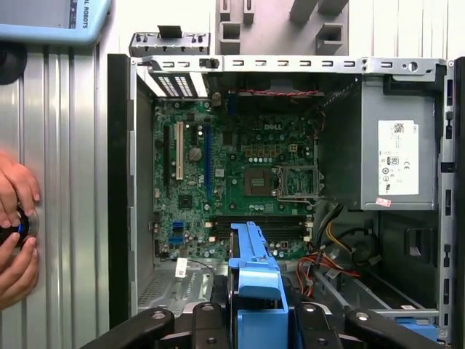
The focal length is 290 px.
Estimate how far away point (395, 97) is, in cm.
29.8
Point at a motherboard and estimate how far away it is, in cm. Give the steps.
Location: (228, 166)
Edges: (153, 179), (320, 179)
Size in the image = 320 - 153 = 167 px
Physical size ≈ 24.8 cm
Depth = focal length × physical size / size in the image = 290 × 24.8 / 167 = 43.1 cm
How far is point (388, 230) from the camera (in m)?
0.425
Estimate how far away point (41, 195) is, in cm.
45.4
